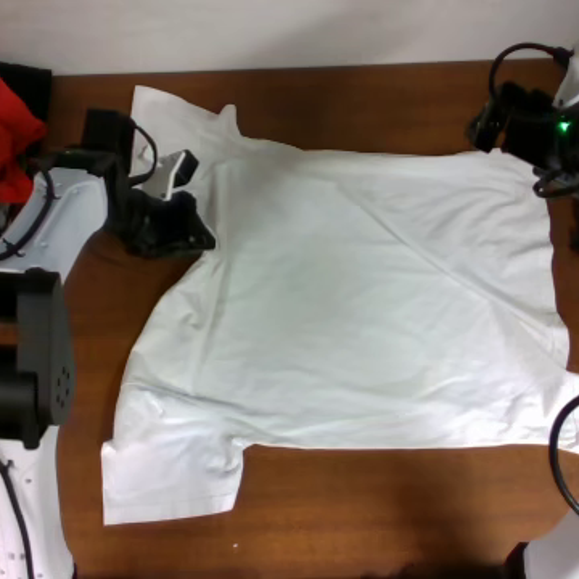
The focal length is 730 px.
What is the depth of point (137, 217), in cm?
82.4
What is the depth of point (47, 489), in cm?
63.0
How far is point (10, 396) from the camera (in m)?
0.55
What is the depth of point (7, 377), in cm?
55.4
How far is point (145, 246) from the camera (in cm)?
88.0
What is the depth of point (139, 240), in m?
0.85
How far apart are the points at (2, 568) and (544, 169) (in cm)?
62.1
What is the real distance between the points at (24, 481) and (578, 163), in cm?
55.4
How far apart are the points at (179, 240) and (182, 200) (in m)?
0.05
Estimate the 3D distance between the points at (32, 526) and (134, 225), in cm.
34.5
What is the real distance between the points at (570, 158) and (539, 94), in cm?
7.4
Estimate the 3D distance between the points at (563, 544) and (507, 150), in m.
0.36
